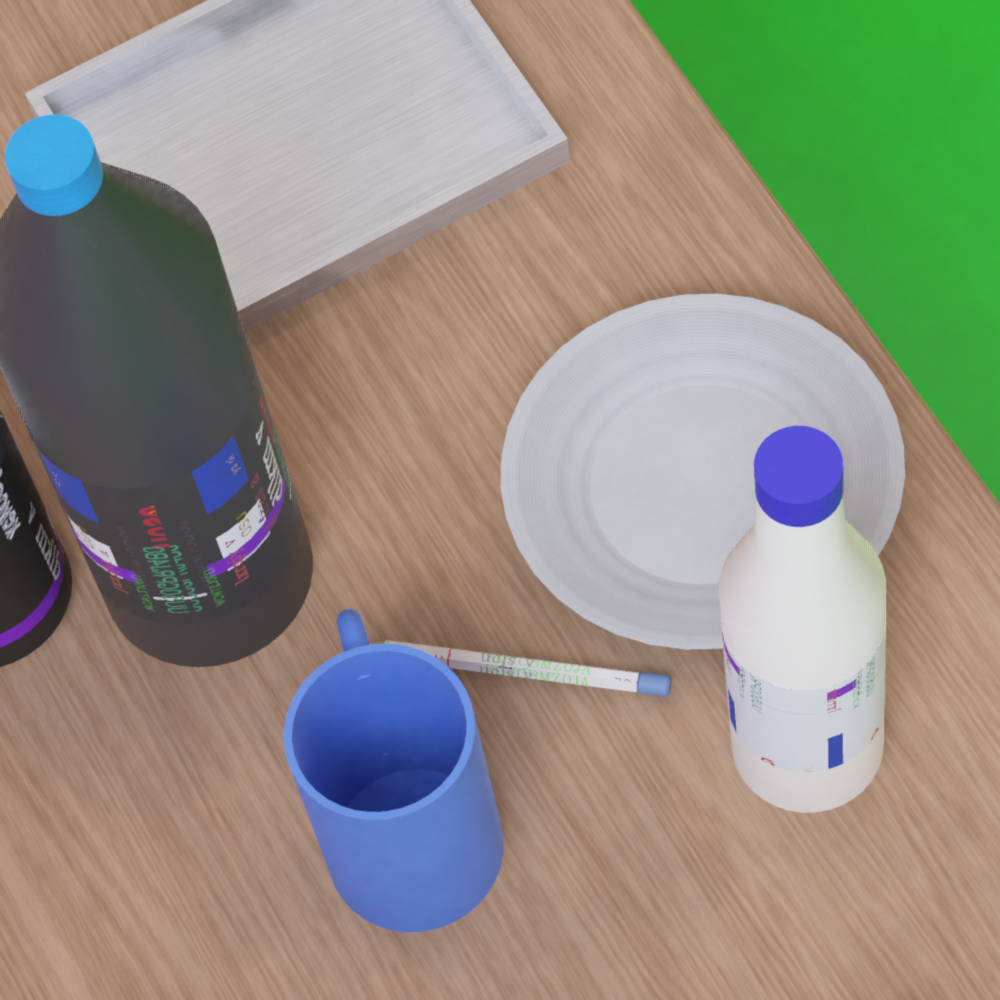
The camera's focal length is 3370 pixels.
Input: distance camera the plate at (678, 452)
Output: About 140 cm from the camera.
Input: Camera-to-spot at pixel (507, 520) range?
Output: Depth: 137 cm.
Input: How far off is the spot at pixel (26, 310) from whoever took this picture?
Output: About 116 cm from the camera.
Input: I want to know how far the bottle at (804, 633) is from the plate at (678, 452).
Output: That's roughly 22 cm.
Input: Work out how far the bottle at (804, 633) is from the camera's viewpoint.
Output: The camera is 119 cm from the bottle at (804, 633).
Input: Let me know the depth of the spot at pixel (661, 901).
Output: 131 cm, roughly.
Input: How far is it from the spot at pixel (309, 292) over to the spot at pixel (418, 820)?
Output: 31 cm
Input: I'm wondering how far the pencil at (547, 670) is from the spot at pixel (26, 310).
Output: That's roughly 30 cm.
